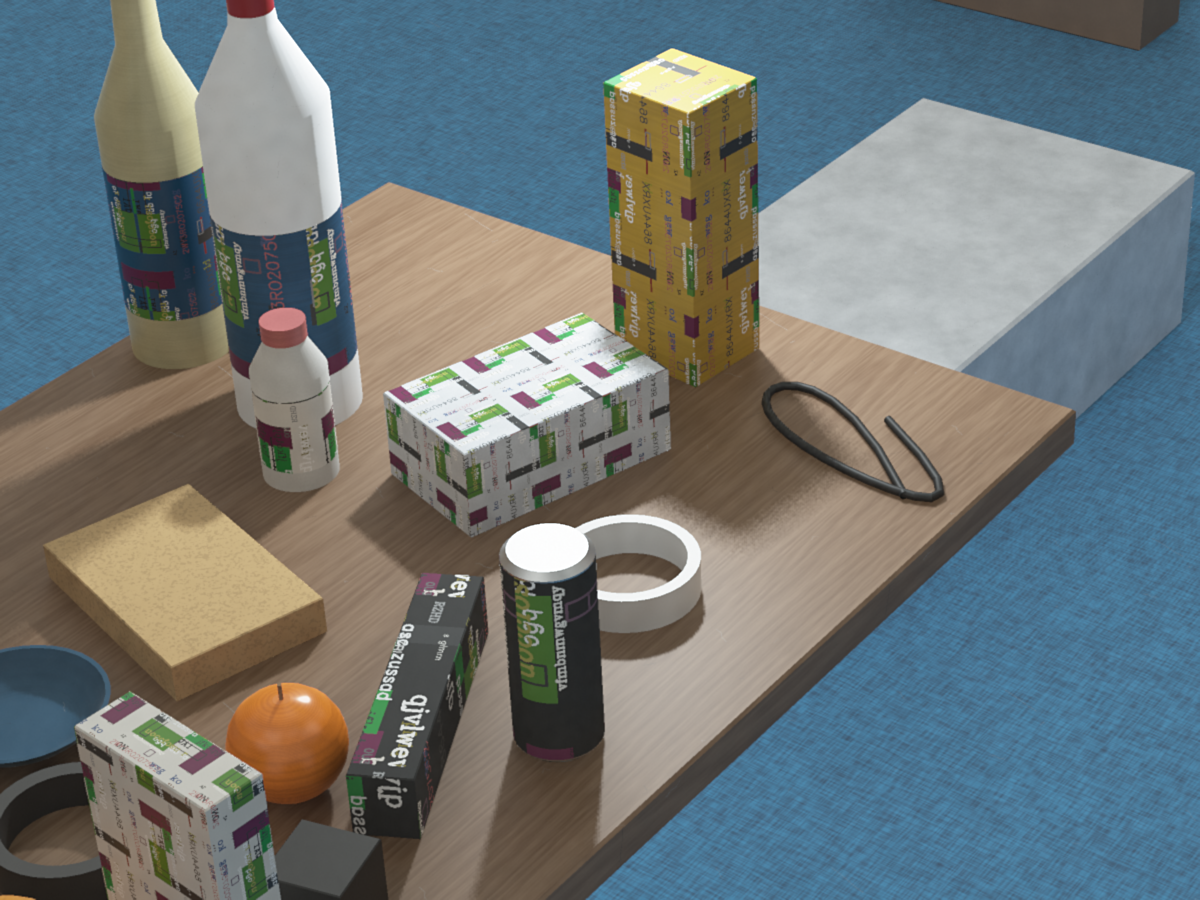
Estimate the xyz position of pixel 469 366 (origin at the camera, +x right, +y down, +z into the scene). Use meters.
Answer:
(-0.087, -0.055, 1.705)

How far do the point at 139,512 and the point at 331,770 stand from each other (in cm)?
30.2

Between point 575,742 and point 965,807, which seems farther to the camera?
point 965,807

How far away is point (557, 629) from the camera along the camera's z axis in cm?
140.6

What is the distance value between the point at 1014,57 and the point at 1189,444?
108.0 centimetres

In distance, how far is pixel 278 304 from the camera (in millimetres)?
1708

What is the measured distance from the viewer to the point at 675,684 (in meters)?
1.517

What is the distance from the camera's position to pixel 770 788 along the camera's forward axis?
2515mm

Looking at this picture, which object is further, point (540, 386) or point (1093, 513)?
point (1093, 513)

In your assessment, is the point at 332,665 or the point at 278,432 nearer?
the point at 332,665

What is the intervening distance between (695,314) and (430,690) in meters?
0.417

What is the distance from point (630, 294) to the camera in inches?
70.81

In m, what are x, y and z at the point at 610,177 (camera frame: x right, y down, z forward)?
(0.007, -0.187, 1.759)

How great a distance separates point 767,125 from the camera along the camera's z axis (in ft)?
12.257

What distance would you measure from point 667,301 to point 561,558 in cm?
41.4

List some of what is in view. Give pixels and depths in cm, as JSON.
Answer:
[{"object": "bottle", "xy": [275, 199], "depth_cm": 166.6}]

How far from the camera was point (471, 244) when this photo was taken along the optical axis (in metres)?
1.982

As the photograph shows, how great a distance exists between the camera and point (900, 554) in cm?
161.7
